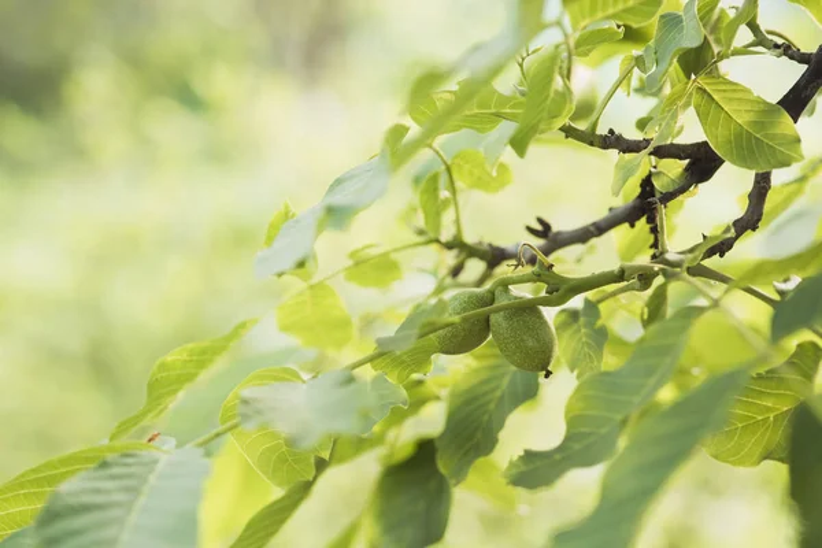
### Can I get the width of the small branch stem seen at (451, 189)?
0.3 centimeters.

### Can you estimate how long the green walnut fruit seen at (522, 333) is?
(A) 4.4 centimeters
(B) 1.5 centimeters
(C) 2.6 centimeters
A

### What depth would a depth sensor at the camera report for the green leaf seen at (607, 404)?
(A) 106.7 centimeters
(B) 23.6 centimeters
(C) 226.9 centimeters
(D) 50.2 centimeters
D

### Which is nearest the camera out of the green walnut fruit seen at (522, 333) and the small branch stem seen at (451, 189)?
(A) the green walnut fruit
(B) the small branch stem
A

